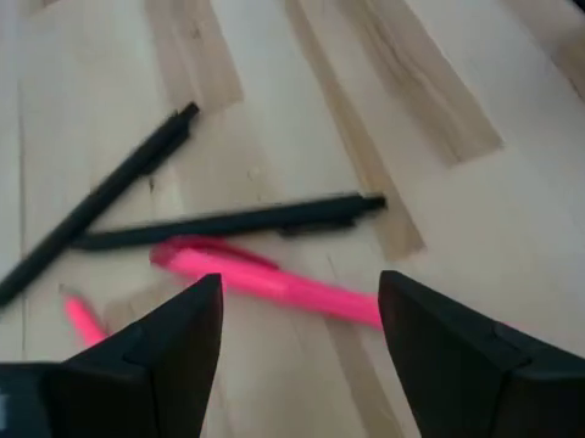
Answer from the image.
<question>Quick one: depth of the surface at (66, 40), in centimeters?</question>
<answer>~24.4 cm</answer>
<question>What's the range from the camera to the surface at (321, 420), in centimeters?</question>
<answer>~13.3 cm</answer>
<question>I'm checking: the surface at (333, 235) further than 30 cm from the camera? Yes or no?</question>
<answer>No</answer>
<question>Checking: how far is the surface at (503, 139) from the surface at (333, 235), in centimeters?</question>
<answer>~7.5 cm</answer>
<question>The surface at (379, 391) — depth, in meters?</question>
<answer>~0.133 m</answer>
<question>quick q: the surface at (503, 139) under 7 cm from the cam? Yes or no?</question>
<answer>No</answer>
